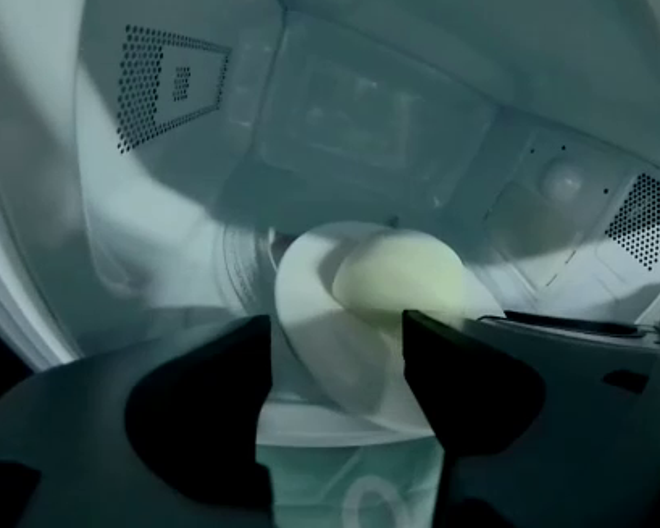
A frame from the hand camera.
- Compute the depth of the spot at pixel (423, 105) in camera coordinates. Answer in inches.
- 9.3 inches or so.
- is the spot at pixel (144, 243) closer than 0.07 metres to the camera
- no
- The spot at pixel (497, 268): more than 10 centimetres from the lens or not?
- yes
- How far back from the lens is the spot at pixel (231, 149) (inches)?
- Somewhere near 8.3 inches.
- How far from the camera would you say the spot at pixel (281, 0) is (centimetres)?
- Depth: 13.3 centimetres.
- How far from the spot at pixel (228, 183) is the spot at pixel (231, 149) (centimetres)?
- Best guess: 4.0 centimetres.
